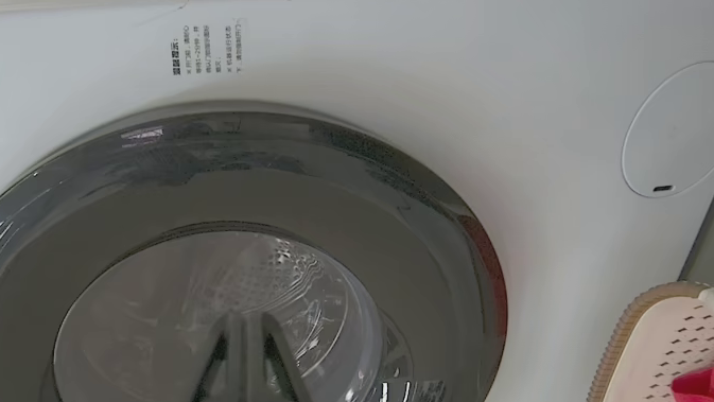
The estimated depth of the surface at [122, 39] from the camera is 305 millimeters.
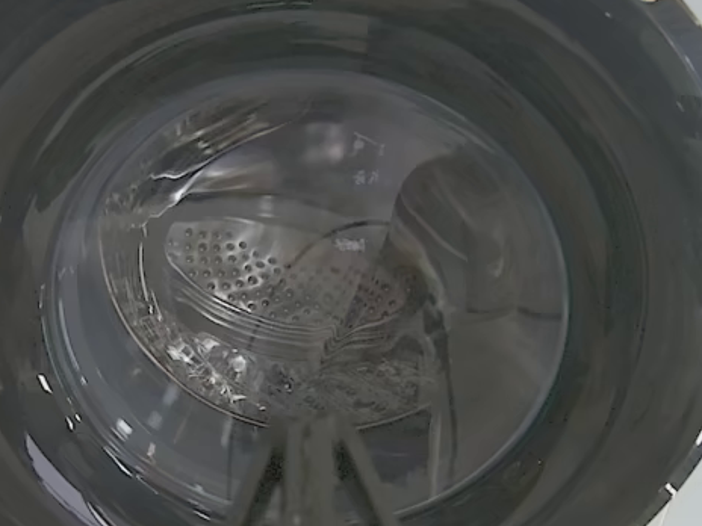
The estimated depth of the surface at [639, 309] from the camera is 387 millimeters.
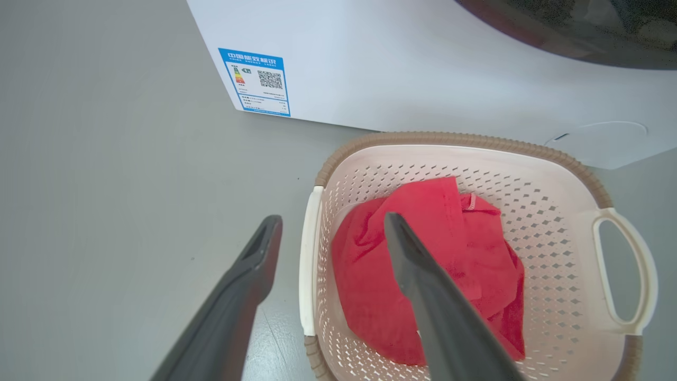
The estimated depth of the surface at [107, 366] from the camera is 284 millimeters.
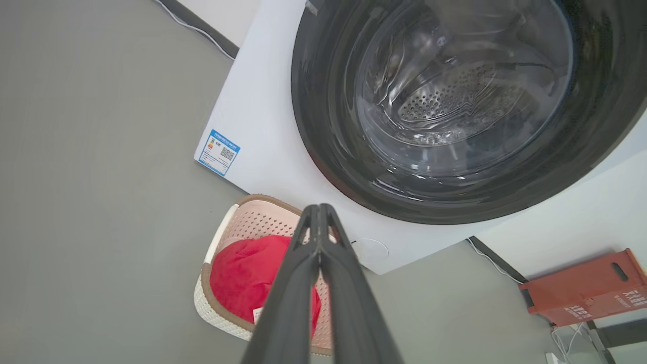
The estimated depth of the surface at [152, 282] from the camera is 421 millimeters.
